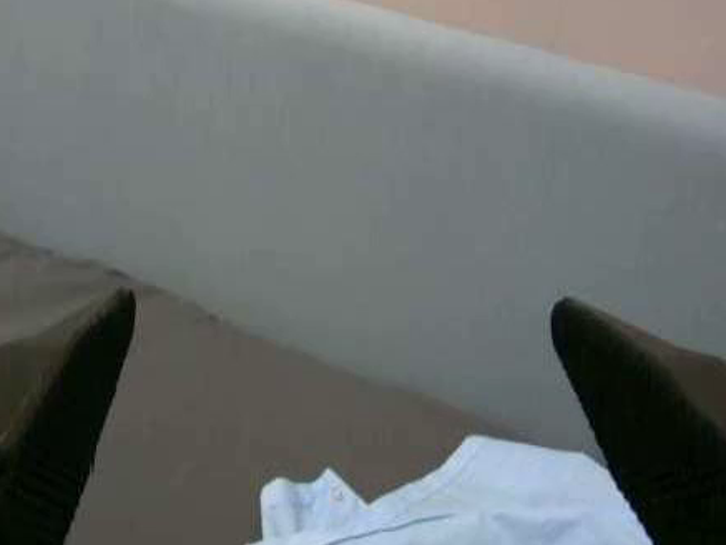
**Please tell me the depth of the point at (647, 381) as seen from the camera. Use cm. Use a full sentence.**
From the viewpoint of this photo, the point at (647, 381) is 10.7 cm away.

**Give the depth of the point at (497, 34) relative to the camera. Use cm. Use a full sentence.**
As far as I can tell, the point at (497, 34) is 72.8 cm from the camera.

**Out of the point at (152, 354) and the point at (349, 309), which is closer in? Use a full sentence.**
Of the point at (152, 354) and the point at (349, 309), the lower depth value goes to the point at (152, 354).

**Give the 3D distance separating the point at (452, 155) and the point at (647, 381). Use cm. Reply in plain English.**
Straight-line distance, the point at (452, 155) to the point at (647, 381): 60.6 cm.

